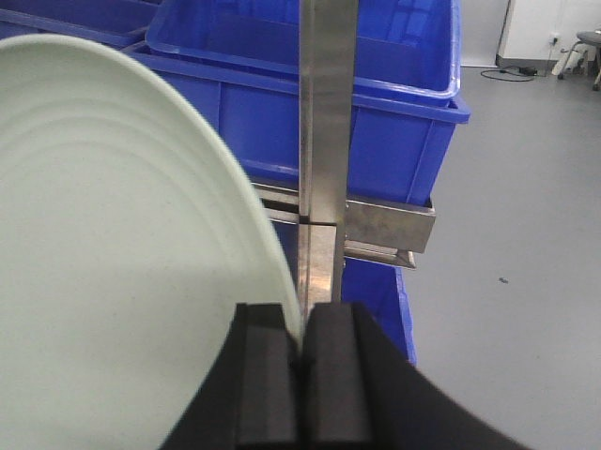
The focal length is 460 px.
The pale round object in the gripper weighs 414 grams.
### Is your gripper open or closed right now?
It is closed on the edge of the pale, plate-like object.

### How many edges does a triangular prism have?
Nine edges

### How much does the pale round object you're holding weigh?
414 grams

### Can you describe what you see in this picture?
A pale, plate-like object is held at its edge by dark gripper fingers, in front of a metal rack with blue plastic bins on a grey floor.

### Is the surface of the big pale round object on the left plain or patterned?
Its surface is plain, with no visible pattern.

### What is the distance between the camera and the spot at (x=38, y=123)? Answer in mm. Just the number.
159

